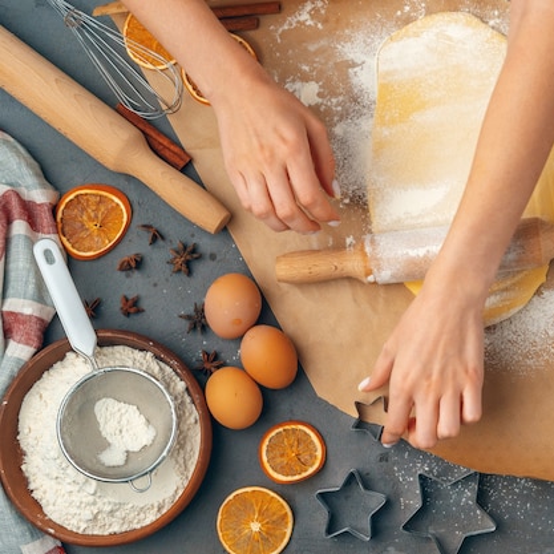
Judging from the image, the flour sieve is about 23 cm long.
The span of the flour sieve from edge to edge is 9 cm.
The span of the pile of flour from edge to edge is 16 cm.
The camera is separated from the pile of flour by 109 cm.
